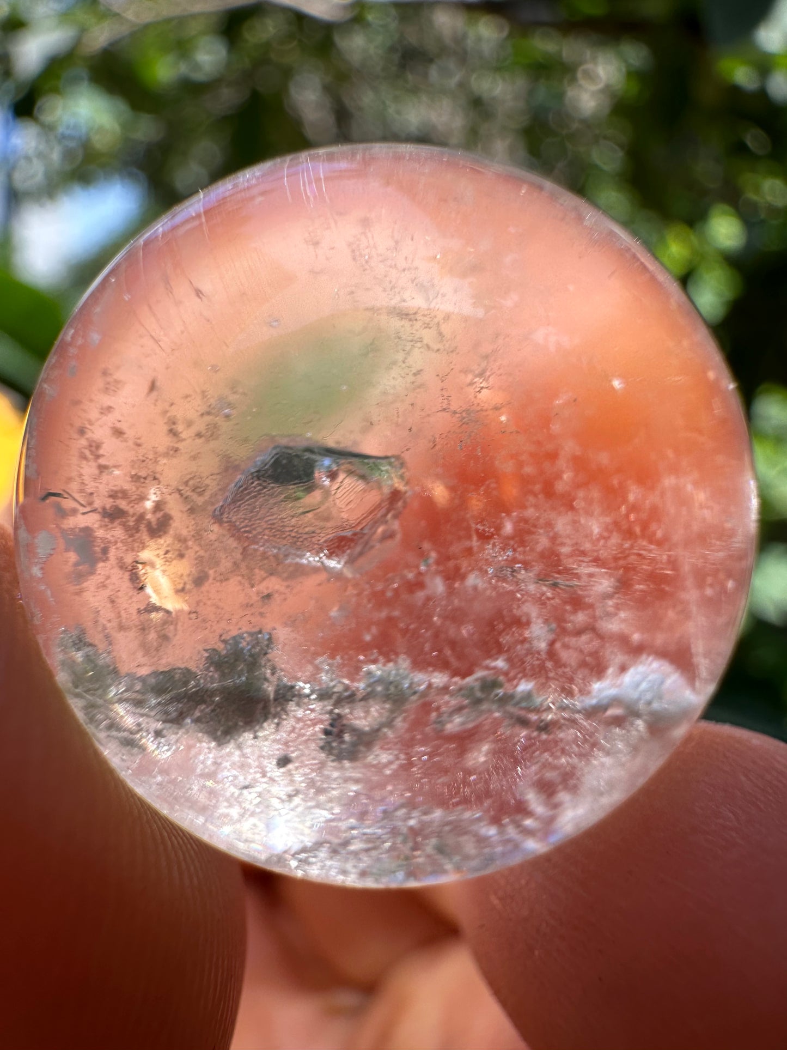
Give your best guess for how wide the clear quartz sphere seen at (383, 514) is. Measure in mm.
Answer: The clear quartz sphere seen at (383, 514) is roughly 26 mm across.
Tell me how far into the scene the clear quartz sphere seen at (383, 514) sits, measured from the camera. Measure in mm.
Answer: The camera is separated from the clear quartz sphere seen at (383, 514) by 50 mm.
